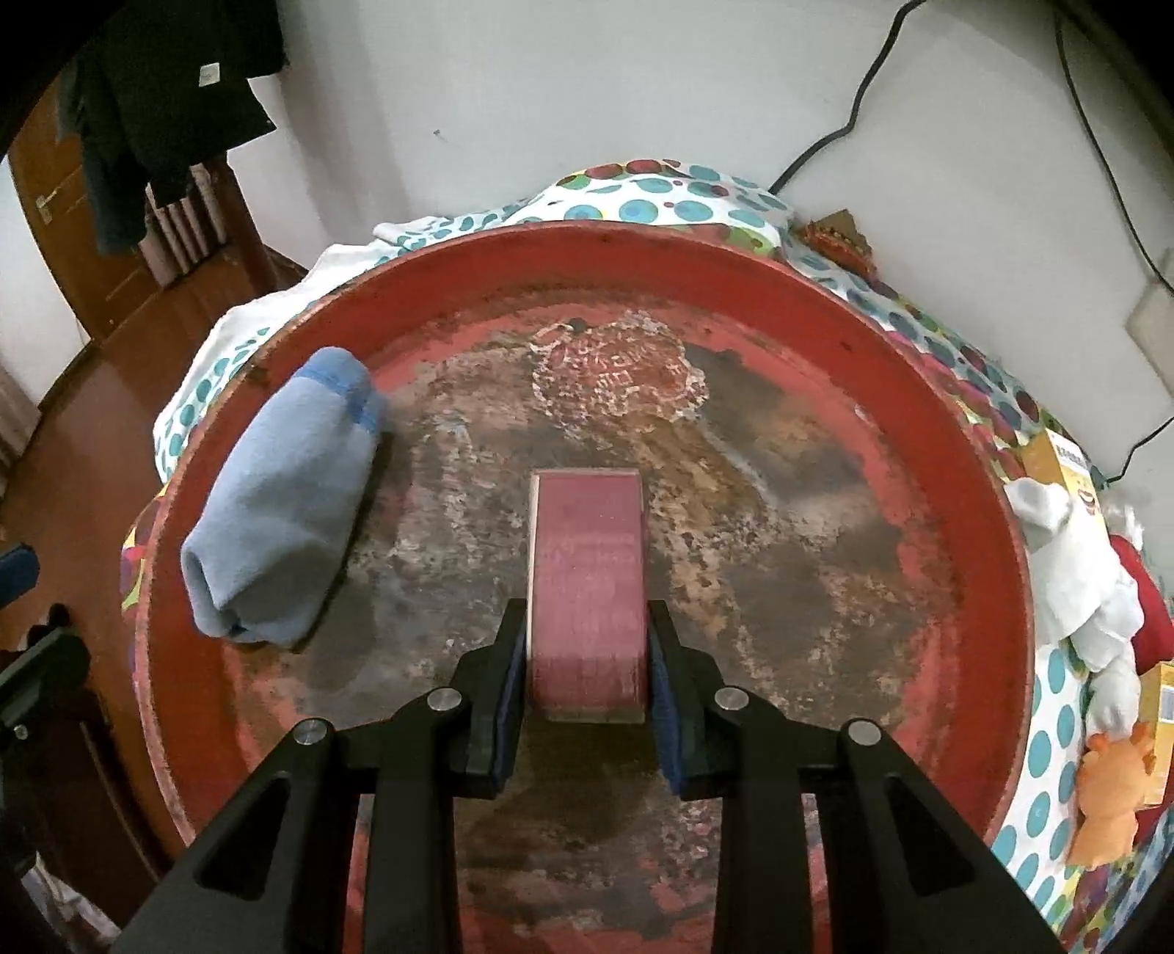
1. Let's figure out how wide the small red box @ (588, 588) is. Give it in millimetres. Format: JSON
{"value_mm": 30}
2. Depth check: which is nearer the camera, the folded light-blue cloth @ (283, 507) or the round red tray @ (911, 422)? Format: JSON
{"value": "folded light-blue cloth"}
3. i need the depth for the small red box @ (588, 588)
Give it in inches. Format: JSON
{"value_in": 4}
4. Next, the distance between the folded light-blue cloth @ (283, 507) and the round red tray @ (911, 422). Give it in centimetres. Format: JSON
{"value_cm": 25}
